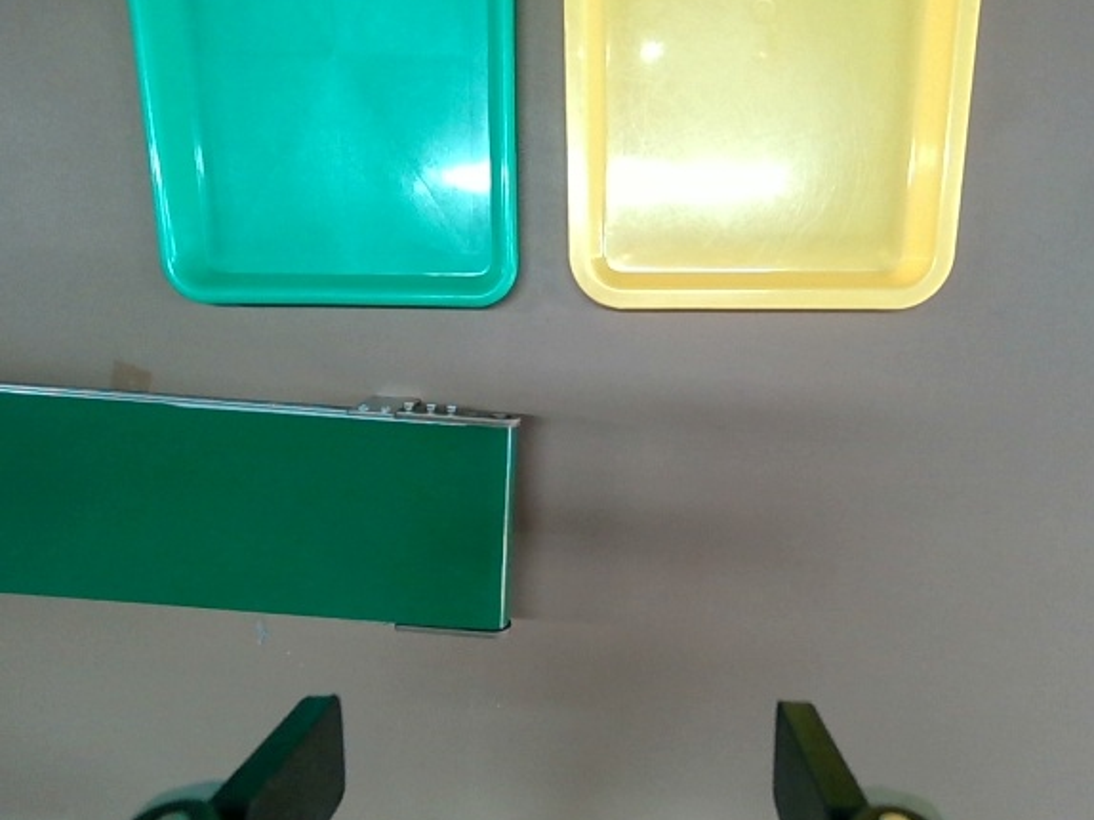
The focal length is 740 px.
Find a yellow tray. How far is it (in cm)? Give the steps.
Position in the image: (769, 142)
Edges: (570, 149), (963, 149)
Apparent span = 963 − 570 = 393 px
Physical span ≈ 26.4 cm
Depth = focal length × physical span ÷ apparent span = 740 × 26.4 ÷ 393 = 49.7 cm
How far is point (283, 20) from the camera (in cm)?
50.1
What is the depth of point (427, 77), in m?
0.507
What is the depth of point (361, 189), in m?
0.526
